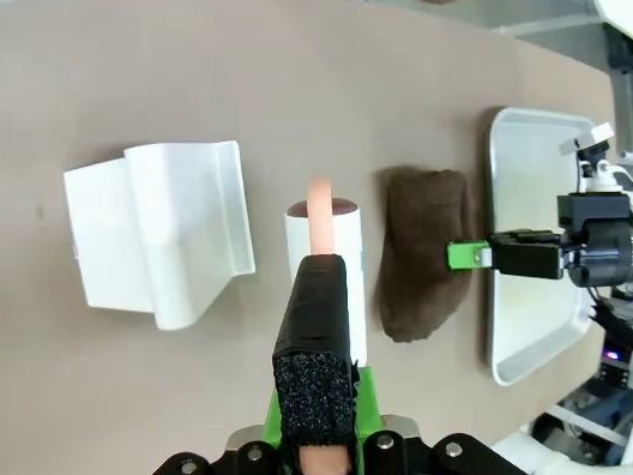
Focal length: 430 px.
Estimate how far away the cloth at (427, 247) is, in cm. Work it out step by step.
Physical size ≈ 17.0 cm
Edges: (426, 337), (429, 170)
Size in the image = √((429 − 426)² + (337 − 170)²) = 167 px
Depth = focal length × physical size / size in the image = 430 × 17.0 / 167 = 43.8 cm
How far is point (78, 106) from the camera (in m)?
0.272
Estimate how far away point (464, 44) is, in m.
0.433
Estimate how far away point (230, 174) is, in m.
0.322
